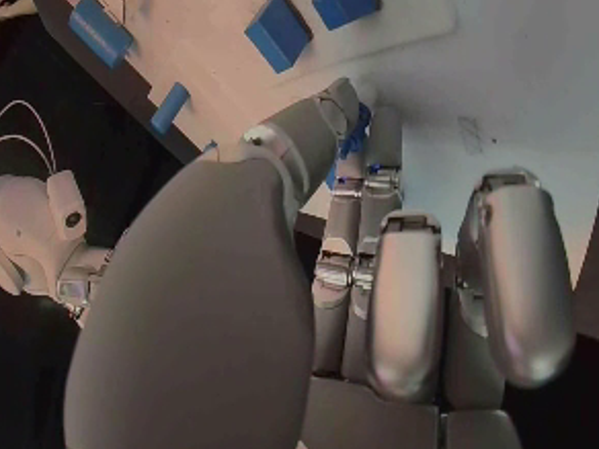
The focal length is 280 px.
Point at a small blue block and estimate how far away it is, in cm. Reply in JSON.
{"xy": [280, 33], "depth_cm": 10.1}
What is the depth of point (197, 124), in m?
0.280
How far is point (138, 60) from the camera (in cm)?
25.7
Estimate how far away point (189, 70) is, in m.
0.203
